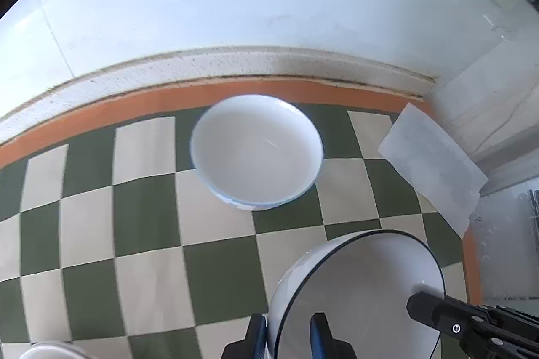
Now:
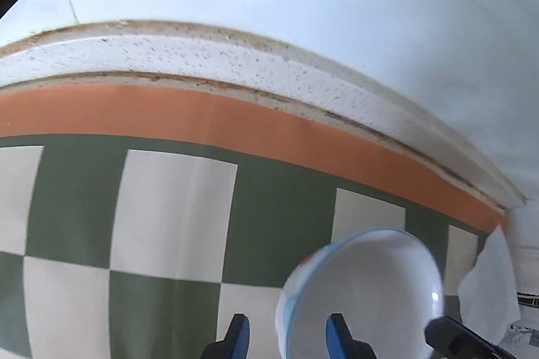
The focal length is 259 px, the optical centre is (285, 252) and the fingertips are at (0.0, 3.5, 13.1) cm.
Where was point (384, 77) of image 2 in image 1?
[235, 41]
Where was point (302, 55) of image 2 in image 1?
[188, 52]
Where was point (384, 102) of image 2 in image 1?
[244, 54]
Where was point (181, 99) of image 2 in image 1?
[137, 99]
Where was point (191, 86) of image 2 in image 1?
[142, 91]
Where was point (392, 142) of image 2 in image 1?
[274, 76]
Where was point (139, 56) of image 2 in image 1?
[111, 85]
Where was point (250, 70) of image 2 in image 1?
[168, 71]
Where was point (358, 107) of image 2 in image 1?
[234, 64]
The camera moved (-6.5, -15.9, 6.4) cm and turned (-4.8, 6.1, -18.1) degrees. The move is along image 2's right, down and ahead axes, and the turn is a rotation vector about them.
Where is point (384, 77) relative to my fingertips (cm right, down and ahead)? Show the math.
Match in image 1: (235, 41)
Lens distortion: too large to triangulate
Estimated depth ~ 13.8 cm
Right of the camera ~ 6.8 cm
Down from the camera ~ -12.1 cm
From the fingertips = (right, down, depth) - fingertips = (6.8, -12.1, 13.8) - (0.0, 3.5, 13.1) = (6.8, -15.6, 0.7) cm
Would closing now pinch that exact spot? no
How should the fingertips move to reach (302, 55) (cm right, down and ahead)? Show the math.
Match in image 1: (188, 52)
Lens distortion: too large to triangulate
Estimated depth ~ 12.7 cm
Right of the camera ~ 1.0 cm
Down from the camera ~ -12.4 cm
From the fingertips = (right, down, depth) - fingertips = (1.0, -12.4, 12.7) - (0.0, 3.5, 13.1) = (1.0, -15.9, -0.4) cm
Would closing now pinch that exact spot? no
